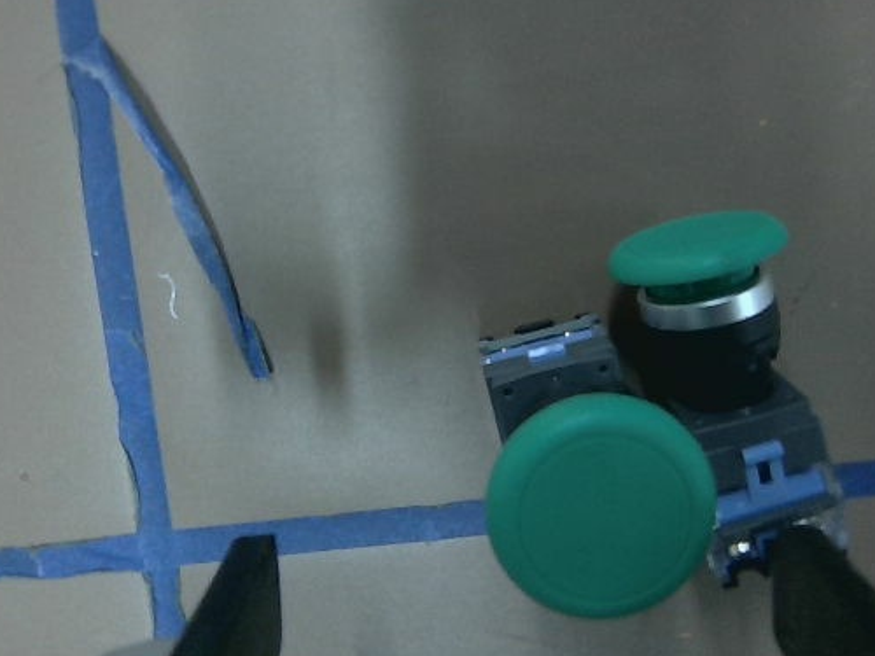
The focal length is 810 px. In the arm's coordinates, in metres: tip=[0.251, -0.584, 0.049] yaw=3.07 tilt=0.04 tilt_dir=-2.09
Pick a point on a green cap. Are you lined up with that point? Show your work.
Green cap: at (601, 495)
Where the gripper would land: (519, 549)
Offset right in the image ~ 0.012 m
Offset up in the image ~ 0.021 m
Image right, in the arm's axes = (cos(yaw), sin(yaw)) = (cos(3.07), sin(3.07)) = (-0.997, 0.072)
Image up, in the arm's axes = (-sin(yaw), cos(yaw)) = (-0.072, -0.997)
Move = offset right * image right + offset up * image up = 0.012 * (-0.997, 0.072) + 0.021 * (-0.072, -0.997) = (-0.013, -0.020) m
Target = tip + move = (0.251, -0.584) + (-0.013, -0.020) = (0.238, -0.604) m
Distance to move = sqrt((-0.013)**2 + (-0.020)**2) = 0.024 m
Lined up (within 0.02 m)? 0.024 >= 0.02, so no
